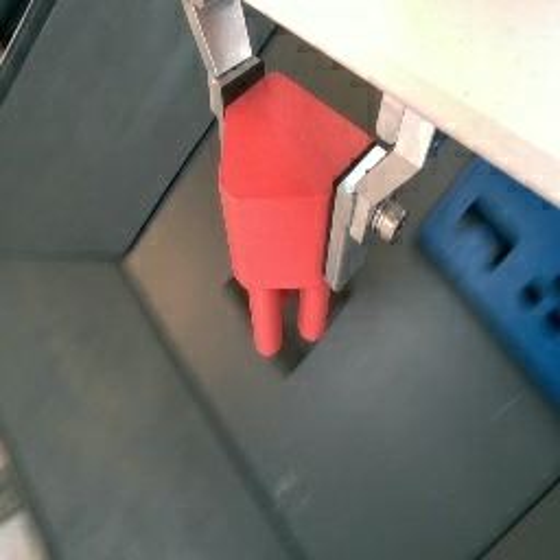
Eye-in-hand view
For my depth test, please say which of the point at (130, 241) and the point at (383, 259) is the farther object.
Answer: The point at (130, 241)
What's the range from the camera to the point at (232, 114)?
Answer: 0.128 meters
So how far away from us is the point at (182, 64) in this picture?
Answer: 0.452 meters
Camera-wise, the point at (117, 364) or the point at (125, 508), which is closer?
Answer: The point at (125, 508)
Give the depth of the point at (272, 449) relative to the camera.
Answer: 0.449 meters
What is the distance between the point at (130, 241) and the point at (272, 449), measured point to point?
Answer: 0.313 meters
